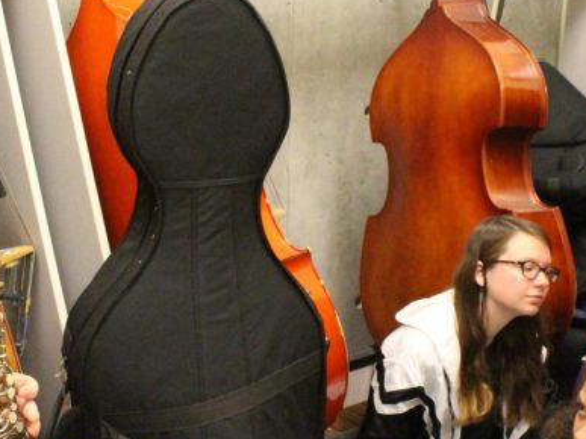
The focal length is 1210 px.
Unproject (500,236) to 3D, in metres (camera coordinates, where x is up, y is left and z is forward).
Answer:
(-0.03, -0.39, 2.24)

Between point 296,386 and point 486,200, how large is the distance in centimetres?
89

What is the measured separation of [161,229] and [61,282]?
581mm

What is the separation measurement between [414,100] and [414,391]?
2.42 feet

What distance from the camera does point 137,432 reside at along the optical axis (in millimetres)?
1740

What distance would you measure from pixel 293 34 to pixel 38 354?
1113 mm

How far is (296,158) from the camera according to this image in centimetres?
301

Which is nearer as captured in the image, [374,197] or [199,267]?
[199,267]

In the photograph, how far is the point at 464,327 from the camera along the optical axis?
227 cm

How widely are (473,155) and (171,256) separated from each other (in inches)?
40.7

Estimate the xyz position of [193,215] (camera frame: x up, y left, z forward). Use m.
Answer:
(0.01, 0.15, 1.77)

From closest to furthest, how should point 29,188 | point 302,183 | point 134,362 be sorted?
point 134,362 → point 29,188 → point 302,183

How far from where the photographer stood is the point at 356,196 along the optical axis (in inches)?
125

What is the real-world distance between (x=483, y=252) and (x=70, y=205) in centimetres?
77

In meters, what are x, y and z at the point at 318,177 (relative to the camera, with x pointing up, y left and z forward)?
(0.11, -0.07, 3.08)

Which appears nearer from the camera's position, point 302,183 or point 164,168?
point 164,168

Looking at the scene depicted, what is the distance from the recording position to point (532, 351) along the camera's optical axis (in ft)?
7.66

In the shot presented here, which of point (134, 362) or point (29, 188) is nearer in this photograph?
point (134, 362)

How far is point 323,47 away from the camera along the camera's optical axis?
118 inches

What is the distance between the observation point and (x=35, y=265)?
2131 millimetres

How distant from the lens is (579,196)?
280 centimetres

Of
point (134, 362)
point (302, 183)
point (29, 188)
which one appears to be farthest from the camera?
point (302, 183)

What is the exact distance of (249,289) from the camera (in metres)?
1.81
